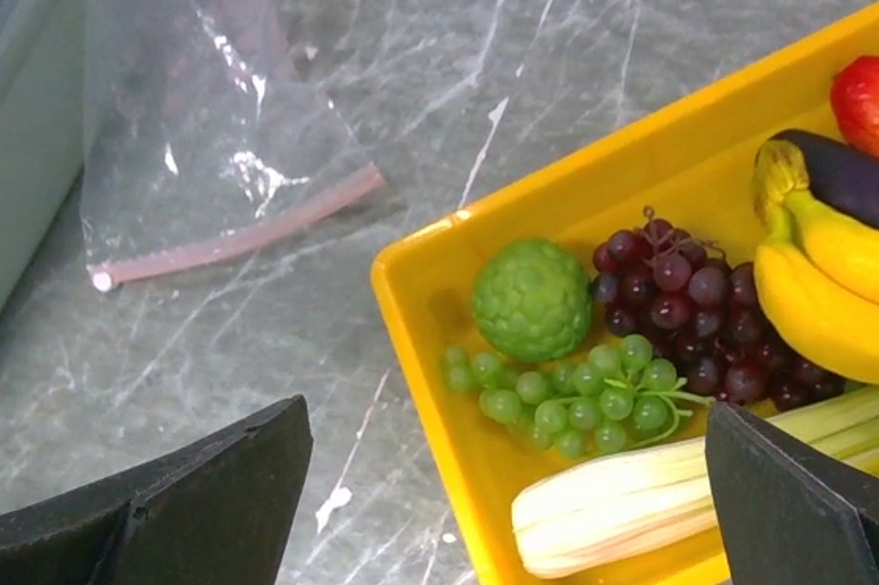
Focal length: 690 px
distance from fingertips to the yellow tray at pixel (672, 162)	326 millimeters
